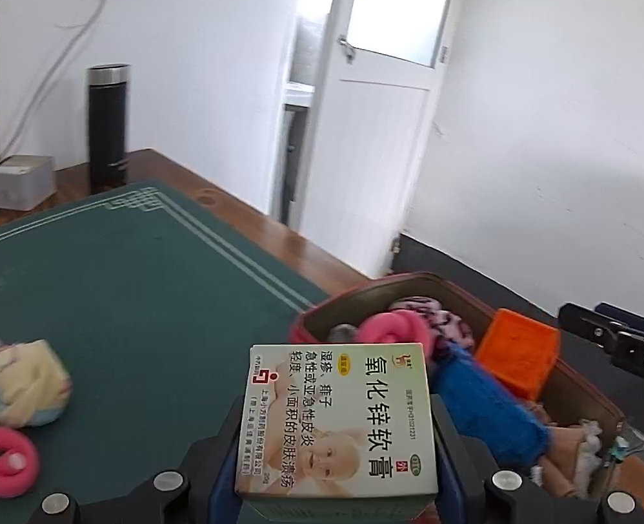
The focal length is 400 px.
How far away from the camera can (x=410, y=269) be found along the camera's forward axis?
6.061 ft

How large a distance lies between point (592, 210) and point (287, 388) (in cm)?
153.3

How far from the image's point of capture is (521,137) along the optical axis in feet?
4.378

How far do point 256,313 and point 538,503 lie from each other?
324 millimetres

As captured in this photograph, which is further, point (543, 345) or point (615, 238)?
point (615, 238)

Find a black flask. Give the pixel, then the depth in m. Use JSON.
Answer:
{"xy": [108, 125], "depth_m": 0.521}

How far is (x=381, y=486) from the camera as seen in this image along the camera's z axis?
7.9 centimetres

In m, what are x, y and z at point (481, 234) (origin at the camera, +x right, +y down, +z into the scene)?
(0.663, -0.125, 1.571)

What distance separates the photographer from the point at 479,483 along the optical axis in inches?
2.72

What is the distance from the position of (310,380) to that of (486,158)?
61.92 inches

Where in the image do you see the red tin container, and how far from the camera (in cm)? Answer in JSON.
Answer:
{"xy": [320, 309], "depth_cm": 29.2}

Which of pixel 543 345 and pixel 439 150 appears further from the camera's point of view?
pixel 439 150

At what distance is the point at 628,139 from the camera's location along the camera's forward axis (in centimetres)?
105.8

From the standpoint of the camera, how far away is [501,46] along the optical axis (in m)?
1.256

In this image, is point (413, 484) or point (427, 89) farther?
point (427, 89)

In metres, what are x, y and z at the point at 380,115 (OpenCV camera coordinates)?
(0.178, -0.462, 1.180)

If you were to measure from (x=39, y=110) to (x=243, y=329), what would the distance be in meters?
0.575

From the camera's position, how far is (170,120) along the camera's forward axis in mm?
752

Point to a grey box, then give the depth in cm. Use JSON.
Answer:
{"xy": [20, 181], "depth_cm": 44.3}

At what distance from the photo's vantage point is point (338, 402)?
0.095m
